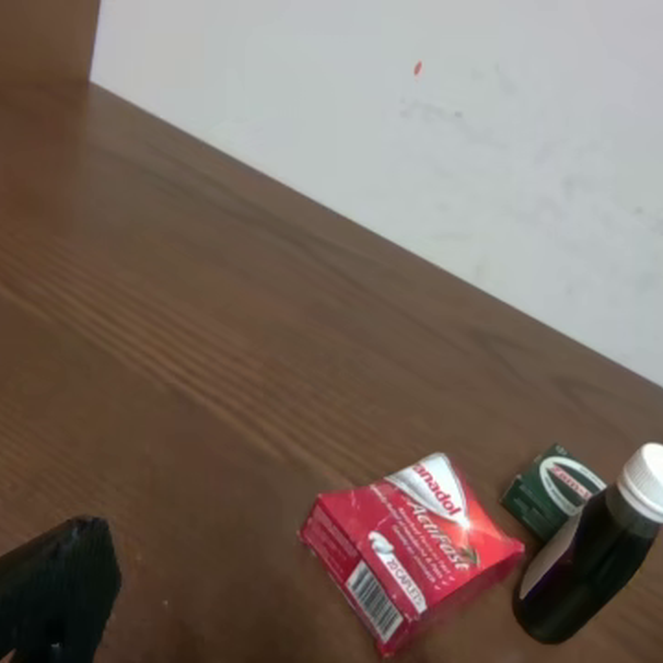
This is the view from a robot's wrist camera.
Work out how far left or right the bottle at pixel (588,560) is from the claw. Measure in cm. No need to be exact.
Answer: right by 9
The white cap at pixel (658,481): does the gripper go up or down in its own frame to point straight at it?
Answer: down
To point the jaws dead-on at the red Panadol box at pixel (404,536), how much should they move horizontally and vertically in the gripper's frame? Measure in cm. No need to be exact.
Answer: right by 1, down by 13
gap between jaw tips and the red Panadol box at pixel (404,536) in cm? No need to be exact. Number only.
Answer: 19
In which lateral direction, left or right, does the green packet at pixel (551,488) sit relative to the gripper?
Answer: right
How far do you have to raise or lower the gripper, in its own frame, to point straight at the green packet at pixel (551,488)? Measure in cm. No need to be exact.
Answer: down by 17
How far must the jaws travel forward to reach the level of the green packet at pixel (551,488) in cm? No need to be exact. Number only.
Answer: 21
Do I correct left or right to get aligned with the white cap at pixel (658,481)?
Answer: right
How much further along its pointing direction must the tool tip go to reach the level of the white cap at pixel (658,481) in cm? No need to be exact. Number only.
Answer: 13
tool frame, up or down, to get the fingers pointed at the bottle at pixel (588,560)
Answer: down
